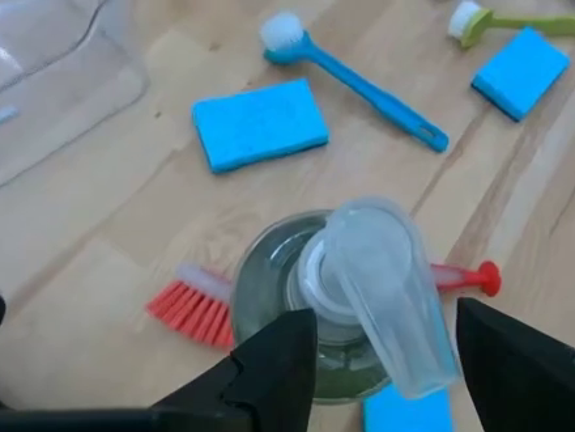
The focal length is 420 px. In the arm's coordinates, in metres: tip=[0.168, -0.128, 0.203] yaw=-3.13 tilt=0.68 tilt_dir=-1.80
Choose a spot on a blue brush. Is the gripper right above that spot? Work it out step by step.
Blue brush: pixel (292, 47)
Going straight down, the gripper lands at: (304, 353)
Gap right in the image ≈ -0.019 m
Gap up in the image ≈ 0.262 m
Image right, in the arm's axes = (cos(yaw), sin(yaw)) = (cos(-3.13), sin(-3.13)) = (-1.000, -0.012)
Image up, in the arm's axes = (-sin(yaw), cos(yaw)) = (0.012, -1.000)
Move = gap right × image right + gap up × image up = -0.019 × (-1.000, -0.012) + 0.262 × (0.012, -1.000) = (0.022, -0.262) m
Goal = tip + move = (0.168, -0.128) + (0.022, -0.262) = (0.190, -0.390) m
Length of the move = √(0.022² + (-0.262)²) = 0.263 m
Lined up (within 0.02 m)? 0.263 ≥ 0.02, so no
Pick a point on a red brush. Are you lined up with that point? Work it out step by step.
Red brush: pixel (190, 306)
Going straight down, the gripper lands at: (304, 353)
Gap right in the image ≈ -0.079 m
Gap up in the image ≈ 0.028 m
Image right, in the arm's axes = (cos(yaw), sin(yaw)) = (cos(-3.13), sin(-3.13)) = (-1.000, -0.012)
Image up, in the arm's axes = (-sin(yaw), cos(yaw)) = (0.012, -1.000)
Move = gap right × image right + gap up × image up = -0.079 × (-1.000, -0.012) + 0.028 × (0.012, -1.000) = (0.079, -0.027) m
Goal = tip + move = (0.168, -0.128) + (0.079, -0.027) = (0.247, -0.155) m
Length of the move = √(0.079² + (-0.027)²) = 0.083 m
Lined up (within 0.02 m)? 0.083 ≥ 0.02, so no
